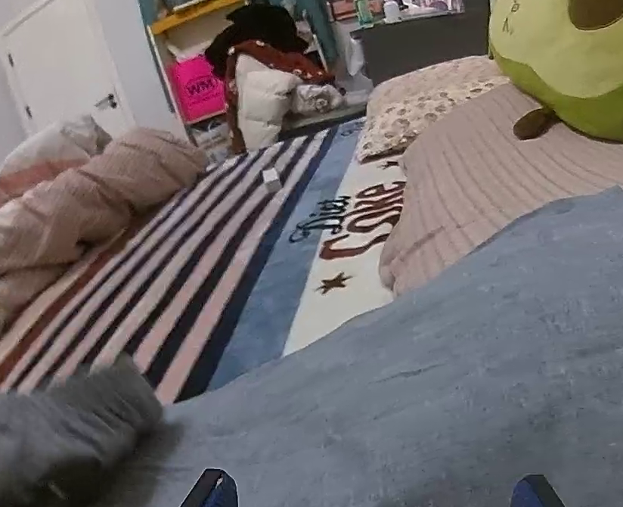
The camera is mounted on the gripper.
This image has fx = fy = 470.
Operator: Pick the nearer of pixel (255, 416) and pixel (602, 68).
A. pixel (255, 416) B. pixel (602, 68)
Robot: A
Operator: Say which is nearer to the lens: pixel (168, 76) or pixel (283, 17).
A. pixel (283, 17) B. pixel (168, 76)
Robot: A
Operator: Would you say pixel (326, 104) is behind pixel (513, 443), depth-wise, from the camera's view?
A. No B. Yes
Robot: B
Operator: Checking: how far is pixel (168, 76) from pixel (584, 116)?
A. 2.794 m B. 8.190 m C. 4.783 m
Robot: A
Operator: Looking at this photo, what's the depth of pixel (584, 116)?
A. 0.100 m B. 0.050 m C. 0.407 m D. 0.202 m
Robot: C
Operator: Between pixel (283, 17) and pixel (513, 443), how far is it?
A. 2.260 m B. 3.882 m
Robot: A
